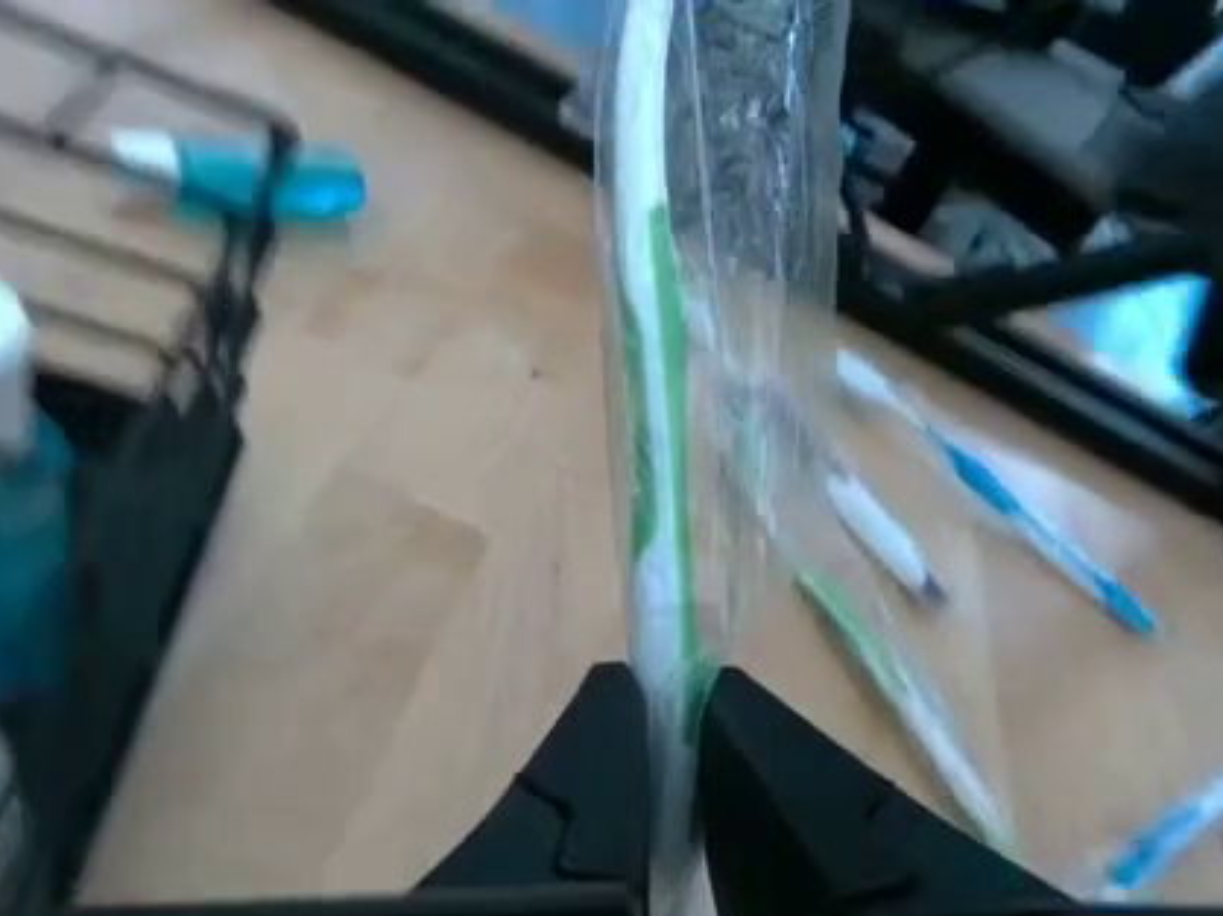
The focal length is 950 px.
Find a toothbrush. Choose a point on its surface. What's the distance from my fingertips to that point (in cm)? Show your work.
Where the fingertips would meet: at (674, 701), depth: about 11.0 cm
Toothbrush: at (861, 381), depth: about 44.1 cm
Forward = object depth - fingertip depth = 44.1 - 11.0 = 33.1 cm
Right of the fingertips: about 11.8 cm
Down from the fingertips: about -9.1 cm
Total distance = sqrt(forward^2 + right^2 + down^2) = sqrt(33.1^2 + 11.8^2 + (-9.1)^2) = 36.3 cm
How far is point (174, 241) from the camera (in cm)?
31.5
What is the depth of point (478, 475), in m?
0.298
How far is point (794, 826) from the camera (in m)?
0.068
